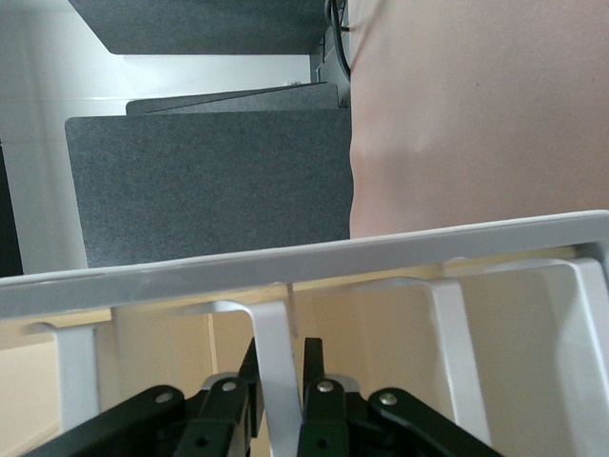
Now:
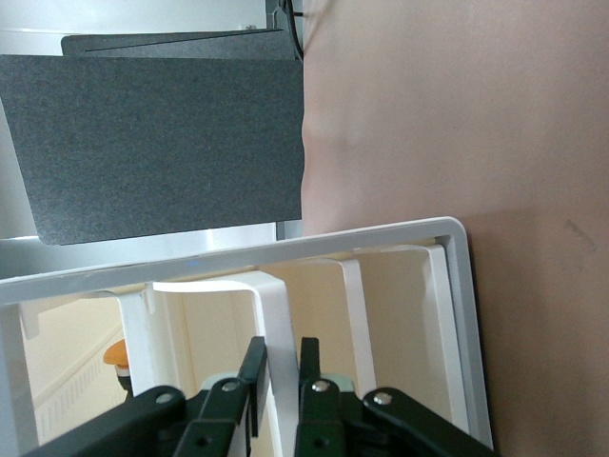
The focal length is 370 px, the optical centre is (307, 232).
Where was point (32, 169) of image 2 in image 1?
[90, 219]
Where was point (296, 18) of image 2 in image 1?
[343, 34]
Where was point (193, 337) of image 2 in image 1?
hidden
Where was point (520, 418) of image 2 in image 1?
out of view
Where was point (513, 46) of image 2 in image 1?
out of view
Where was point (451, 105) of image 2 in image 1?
[585, 47]
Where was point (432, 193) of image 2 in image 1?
[552, 189]
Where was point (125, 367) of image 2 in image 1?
hidden
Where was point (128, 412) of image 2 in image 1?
on the gripper
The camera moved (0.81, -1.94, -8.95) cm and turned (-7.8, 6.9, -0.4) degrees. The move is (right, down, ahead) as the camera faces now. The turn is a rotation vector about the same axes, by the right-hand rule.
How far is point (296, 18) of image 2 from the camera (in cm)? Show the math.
In image 1: (343, 34)
Lens distortion: small
Without the rotation = (343, 34) rotated by (7.8, -6.9, 0.4) degrees = (301, -35)
Parallax in y = -35 - 18 = -53 px
Pixels from centre = -35 - 232 = -267 px
Depth = (focal length * move down - pixels from centre * move ahead) / parallax = (370 * (-1.94) - (-267) * (-8.95)) / (-53) = (-717.8 - 2389.65) / (-53) = -3107.45 / (-53) = 58.6 cm
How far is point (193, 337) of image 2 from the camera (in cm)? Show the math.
In image 1: hidden, so can't triangulate
Depth by eye: about 23.0 cm
